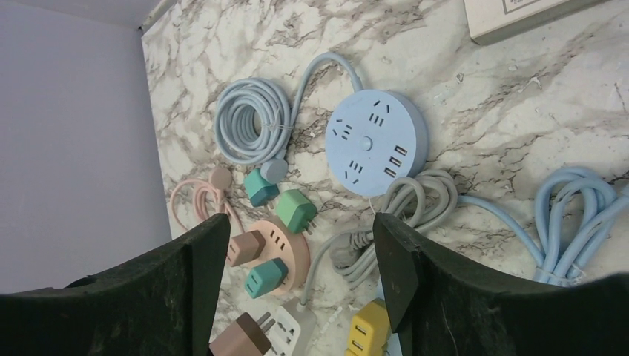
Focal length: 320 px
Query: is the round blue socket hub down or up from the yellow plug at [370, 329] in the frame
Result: Up.
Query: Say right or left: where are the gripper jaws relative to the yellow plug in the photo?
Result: Left.
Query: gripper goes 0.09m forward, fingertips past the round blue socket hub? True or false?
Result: False.
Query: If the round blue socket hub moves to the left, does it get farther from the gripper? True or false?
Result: False.
